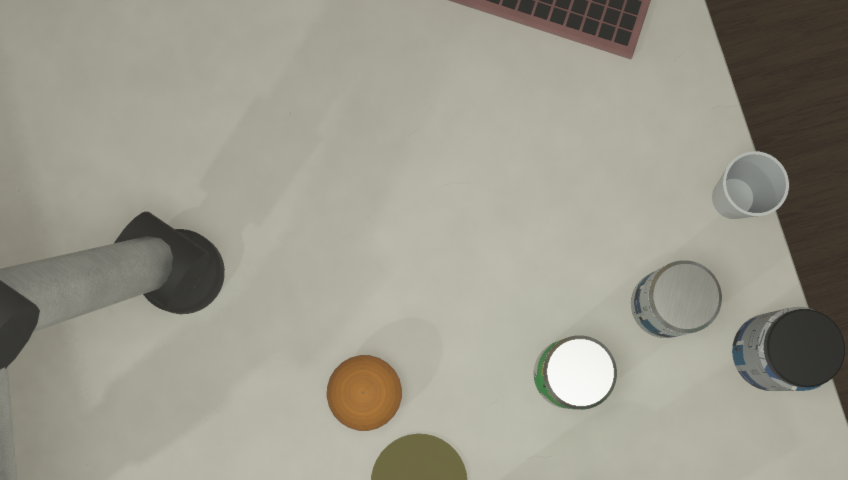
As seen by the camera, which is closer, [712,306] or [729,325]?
[712,306]

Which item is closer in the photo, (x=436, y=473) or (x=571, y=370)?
(x=571, y=370)

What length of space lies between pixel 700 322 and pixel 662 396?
0.134 meters

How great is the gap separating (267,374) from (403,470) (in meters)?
0.181

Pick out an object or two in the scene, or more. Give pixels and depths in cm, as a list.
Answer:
- can (575, 373): 113.6 cm

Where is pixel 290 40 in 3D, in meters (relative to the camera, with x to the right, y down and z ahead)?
(-0.152, -0.227, 1.296)

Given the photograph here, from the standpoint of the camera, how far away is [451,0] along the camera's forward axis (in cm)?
129.7

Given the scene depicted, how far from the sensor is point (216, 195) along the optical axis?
1.272 meters

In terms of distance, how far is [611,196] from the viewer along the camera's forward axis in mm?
1272

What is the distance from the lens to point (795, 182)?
222.3cm

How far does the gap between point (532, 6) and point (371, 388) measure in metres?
0.465

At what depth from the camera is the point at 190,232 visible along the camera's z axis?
1.233 metres

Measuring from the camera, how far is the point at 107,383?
124.4cm

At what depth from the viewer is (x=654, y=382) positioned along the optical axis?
1244mm

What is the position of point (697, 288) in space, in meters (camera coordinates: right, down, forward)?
(0.276, 0.049, 1.147)

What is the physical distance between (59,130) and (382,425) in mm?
493

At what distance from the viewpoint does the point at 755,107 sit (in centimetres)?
224.3
